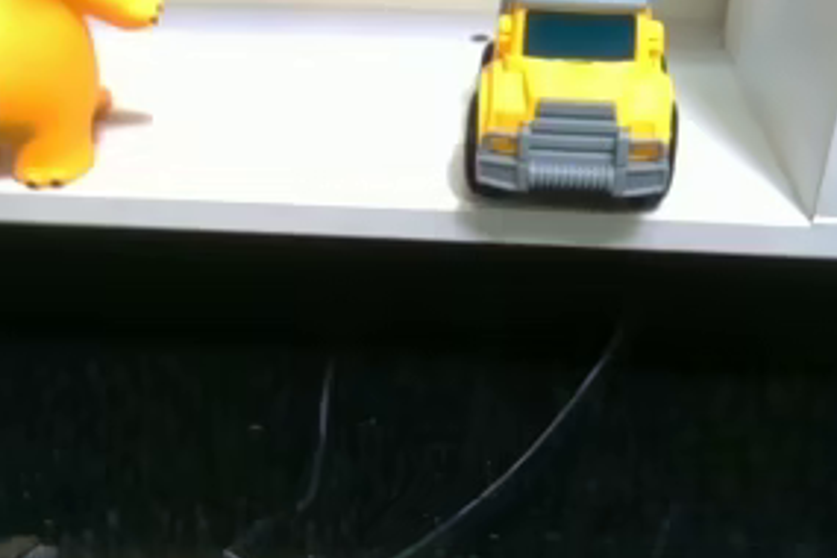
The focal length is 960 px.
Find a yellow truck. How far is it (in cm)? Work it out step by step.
Pixel: (568, 63)
Edge pixels: (483, 55), (668, 69)
Size in the image = sqrt((668 - 483)^2 + (69 - 55)^2) = 186 px
Physical size: about 5.5 cm
Distance = focal length * physical size / size in the image = 960 * 5.5 / 186 = 28.4 cm
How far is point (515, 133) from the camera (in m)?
0.278
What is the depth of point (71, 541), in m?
0.305
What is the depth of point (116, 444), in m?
0.344
